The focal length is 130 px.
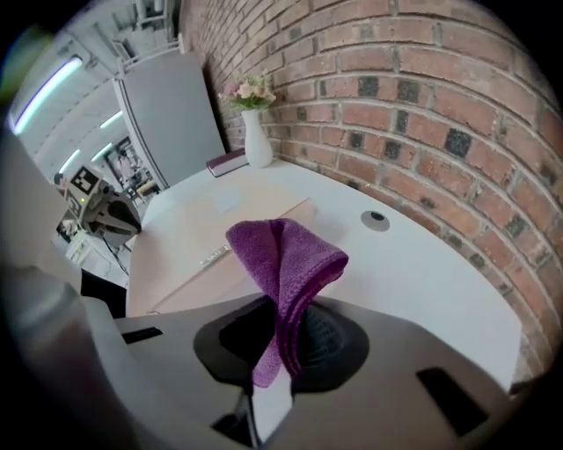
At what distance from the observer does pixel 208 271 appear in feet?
0.478

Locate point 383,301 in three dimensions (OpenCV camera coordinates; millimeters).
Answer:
(138, 104, 140)

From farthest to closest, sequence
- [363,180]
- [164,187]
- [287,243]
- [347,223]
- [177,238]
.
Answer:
[164,187], [363,180], [347,223], [177,238], [287,243]

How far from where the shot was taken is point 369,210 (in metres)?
0.254

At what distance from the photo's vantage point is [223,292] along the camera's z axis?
0.175 metres

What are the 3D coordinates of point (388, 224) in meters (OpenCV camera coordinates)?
(0.210, -0.003, 0.221)

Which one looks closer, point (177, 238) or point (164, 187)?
point (177, 238)

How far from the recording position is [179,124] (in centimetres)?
62.4

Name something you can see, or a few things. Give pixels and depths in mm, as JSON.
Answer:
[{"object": "purple cloth", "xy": [288, 254], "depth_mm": 103}]

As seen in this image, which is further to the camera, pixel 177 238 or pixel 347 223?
pixel 347 223

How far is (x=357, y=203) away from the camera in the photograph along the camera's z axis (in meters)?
0.274

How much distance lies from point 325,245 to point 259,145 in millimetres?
458

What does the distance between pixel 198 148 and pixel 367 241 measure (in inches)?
45.14

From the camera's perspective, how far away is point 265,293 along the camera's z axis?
0.316 feet

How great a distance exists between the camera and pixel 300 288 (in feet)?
0.264

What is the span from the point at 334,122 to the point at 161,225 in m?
0.461

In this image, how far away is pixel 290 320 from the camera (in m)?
0.076

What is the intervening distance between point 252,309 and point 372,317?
0.229 feet
